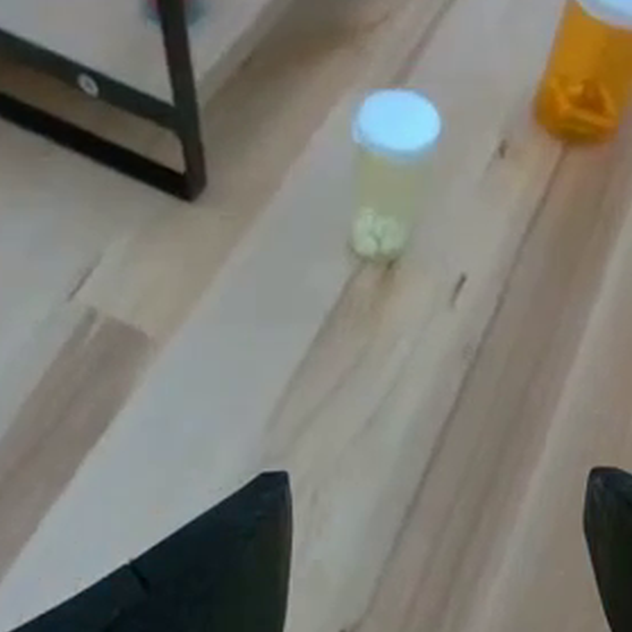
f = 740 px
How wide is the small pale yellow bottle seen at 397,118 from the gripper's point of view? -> 0.9 inches
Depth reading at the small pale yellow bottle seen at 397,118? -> 9.0 inches
